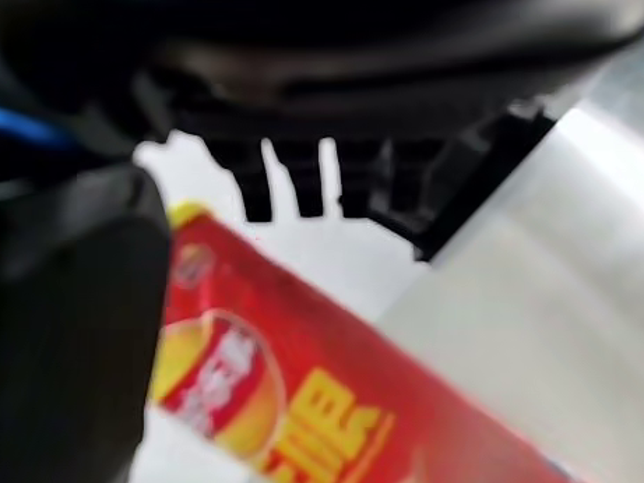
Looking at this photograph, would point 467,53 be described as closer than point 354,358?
Yes

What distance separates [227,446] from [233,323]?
1.68 inches

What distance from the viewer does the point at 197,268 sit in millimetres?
148

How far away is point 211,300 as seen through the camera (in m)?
0.144

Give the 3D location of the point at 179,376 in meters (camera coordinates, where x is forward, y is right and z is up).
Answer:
(0.144, -0.048, -0.045)

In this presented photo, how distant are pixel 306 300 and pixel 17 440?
0.332 feet

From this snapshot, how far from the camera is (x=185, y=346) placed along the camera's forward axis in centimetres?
14.2

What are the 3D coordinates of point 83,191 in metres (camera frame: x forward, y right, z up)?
(0.063, -0.035, 0.007)

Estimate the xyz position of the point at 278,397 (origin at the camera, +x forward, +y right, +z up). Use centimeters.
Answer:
(13.9, -1.4, -5.1)

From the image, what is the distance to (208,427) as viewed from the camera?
146mm

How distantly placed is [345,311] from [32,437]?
0.113 meters

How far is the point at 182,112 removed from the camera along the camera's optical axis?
6.5 centimetres

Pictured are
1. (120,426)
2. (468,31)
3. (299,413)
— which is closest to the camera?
(468,31)

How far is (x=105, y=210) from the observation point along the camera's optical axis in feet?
0.216

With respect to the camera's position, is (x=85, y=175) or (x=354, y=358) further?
(x=354, y=358)

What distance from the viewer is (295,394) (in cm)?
13.9

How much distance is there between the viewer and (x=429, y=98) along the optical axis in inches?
2.39

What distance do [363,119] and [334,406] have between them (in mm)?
103

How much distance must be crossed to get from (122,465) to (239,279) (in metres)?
0.076

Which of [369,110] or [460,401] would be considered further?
[460,401]

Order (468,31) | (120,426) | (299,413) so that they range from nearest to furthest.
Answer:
(468,31) < (120,426) < (299,413)

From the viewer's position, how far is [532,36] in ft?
0.168

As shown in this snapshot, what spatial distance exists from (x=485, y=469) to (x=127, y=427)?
116 mm
